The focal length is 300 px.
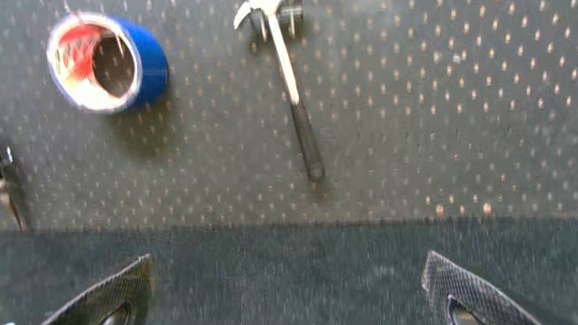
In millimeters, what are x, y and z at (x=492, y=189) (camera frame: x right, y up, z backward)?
(223, -29, -327)

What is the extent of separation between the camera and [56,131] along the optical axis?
0.36 m

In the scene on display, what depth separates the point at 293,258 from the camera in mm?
320

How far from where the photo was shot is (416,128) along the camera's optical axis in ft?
1.03

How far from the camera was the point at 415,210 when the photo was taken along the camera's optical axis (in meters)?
0.34

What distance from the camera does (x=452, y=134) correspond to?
31.2 cm

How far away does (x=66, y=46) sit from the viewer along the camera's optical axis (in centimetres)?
28.0

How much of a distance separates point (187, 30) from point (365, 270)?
0.30 m

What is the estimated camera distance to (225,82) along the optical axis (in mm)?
317

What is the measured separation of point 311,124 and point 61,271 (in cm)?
32.7

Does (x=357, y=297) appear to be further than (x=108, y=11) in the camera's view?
No

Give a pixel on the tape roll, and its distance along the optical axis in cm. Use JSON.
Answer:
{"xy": [106, 60], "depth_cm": 32.2}

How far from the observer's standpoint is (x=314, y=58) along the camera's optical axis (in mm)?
300

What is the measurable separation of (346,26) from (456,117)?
144mm

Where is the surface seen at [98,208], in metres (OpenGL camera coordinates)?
(-0.248, -0.060, -0.388)

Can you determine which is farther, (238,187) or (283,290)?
(238,187)

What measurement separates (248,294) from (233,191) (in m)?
0.12

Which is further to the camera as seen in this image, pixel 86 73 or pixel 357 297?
pixel 86 73
